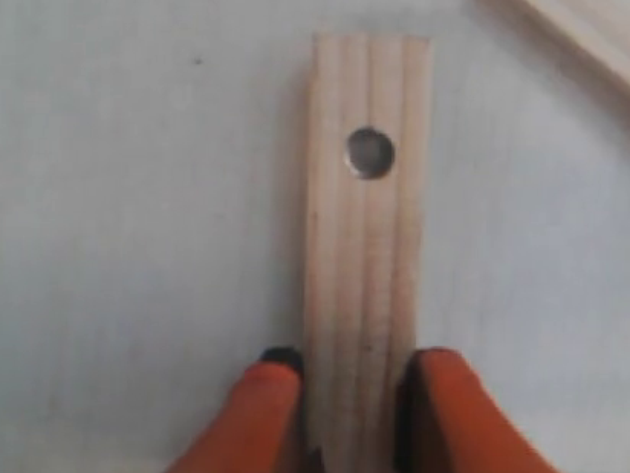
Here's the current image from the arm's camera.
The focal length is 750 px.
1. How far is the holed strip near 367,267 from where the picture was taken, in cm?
10.8
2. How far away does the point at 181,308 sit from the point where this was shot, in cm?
13.1
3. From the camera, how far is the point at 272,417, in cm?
9.3
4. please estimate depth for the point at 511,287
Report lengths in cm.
13.9
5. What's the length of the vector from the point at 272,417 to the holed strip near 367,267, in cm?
2.6
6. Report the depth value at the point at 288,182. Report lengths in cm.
12.8
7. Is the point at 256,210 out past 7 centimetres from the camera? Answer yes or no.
Yes.
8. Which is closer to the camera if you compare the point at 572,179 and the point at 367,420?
point at 367,420
